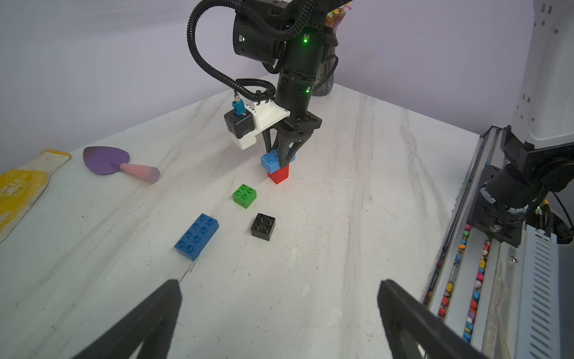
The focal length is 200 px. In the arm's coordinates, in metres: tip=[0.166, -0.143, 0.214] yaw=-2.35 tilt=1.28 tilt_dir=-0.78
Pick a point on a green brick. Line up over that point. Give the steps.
Green brick: pixel (244, 194)
Where the gripper would land: (282, 358)
Gap right in the picture ~ -0.071 m
Gap up in the picture ~ 0.217 m
Picture right, in the arm's axes = (cos(yaw), sin(yaw)) = (cos(-2.35), sin(-2.35)) = (-0.703, -0.711)
Picture up, in the arm's axes = (-sin(yaw), cos(yaw)) = (0.711, -0.703)
Move = gap right * picture right + gap up * picture up = -0.071 * (-0.703, -0.711) + 0.217 * (0.711, -0.703) = (0.204, -0.102) m
New position = tip + move = (0.166, -0.143) + (0.204, -0.102) = (0.370, -0.245) m
Length of the move = sqrt(0.204**2 + (-0.102)**2) = 0.228 m
Lined up to begin with (within 0.02 m)? 0.228 >= 0.02, so no
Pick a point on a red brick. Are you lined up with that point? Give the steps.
Red brick: pixel (278, 175)
Where the gripper would land: (282, 358)
Gap right in the picture ~ -0.010 m
Gap up in the picture ~ 0.265 m
Picture right, in the arm's axes = (cos(yaw), sin(yaw)) = (cos(-2.35), sin(-2.35)) = (-0.703, -0.711)
Picture up, in the arm's axes = (-sin(yaw), cos(yaw)) = (0.711, -0.703)
Move = gap right * picture right + gap up * picture up = -0.010 * (-0.703, -0.711) + 0.265 * (0.711, -0.703) = (0.195, -0.179) m
New position = tip + move = (0.166, -0.143) + (0.195, -0.179) = (0.361, -0.322) m
Length of the move = sqrt(0.195**2 + (-0.179)**2) = 0.265 m
Lined up (within 0.02 m)? 0.265 >= 0.02, so no
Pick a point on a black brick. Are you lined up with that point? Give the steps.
Black brick: pixel (264, 226)
Where the gripper would land: (282, 358)
Gap right in the picture ~ -0.032 m
Gap up in the picture ~ 0.156 m
Picture right, in the arm's axes = (cos(yaw), sin(yaw)) = (cos(-2.35), sin(-2.35)) = (-0.703, -0.711)
Picture up, in the arm's axes = (-sin(yaw), cos(yaw)) = (0.711, -0.703)
Move = gap right * picture right + gap up * picture up = -0.032 * (-0.703, -0.711) + 0.156 * (0.711, -0.703) = (0.133, -0.087) m
New position = tip + move = (0.166, -0.143) + (0.133, -0.087) = (0.299, -0.230) m
Length of the move = sqrt(0.133**2 + (-0.087)**2) = 0.159 m
Lined up (within 0.02 m)? 0.159 >= 0.02, so no
